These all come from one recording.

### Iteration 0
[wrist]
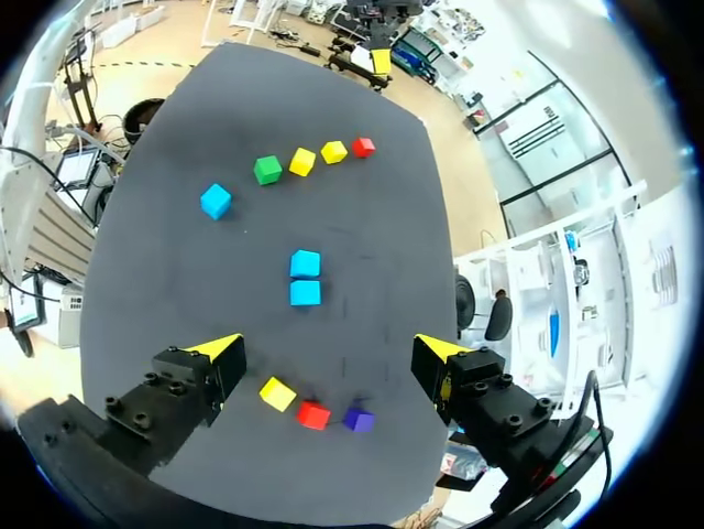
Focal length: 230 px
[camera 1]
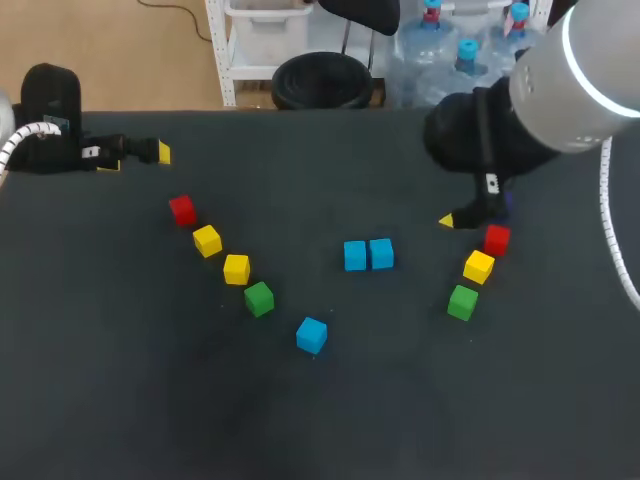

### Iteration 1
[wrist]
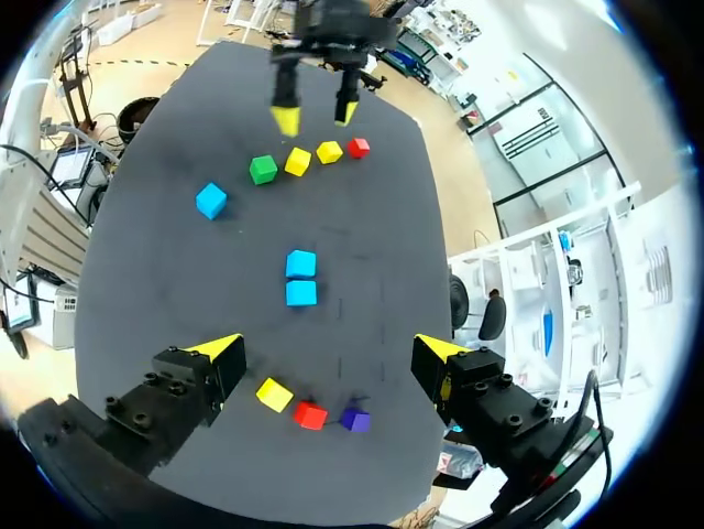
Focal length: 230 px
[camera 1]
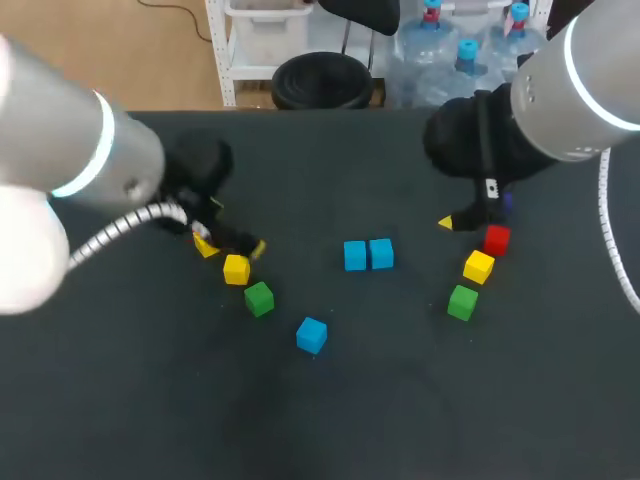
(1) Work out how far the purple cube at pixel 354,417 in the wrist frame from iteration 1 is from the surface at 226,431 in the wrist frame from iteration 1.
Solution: 17.8cm
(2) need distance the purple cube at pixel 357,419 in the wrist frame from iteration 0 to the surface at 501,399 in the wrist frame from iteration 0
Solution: 29.3cm
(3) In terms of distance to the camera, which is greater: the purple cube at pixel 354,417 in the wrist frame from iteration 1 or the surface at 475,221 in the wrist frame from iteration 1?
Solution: the surface at 475,221 in the wrist frame from iteration 1
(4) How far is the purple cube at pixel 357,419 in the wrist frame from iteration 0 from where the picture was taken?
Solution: 27.0cm
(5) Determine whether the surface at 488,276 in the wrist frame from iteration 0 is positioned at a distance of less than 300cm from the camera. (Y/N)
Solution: Y
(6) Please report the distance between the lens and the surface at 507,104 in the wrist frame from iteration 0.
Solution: 258.3cm
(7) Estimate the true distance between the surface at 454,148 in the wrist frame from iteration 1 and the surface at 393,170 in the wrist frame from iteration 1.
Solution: 307.2cm
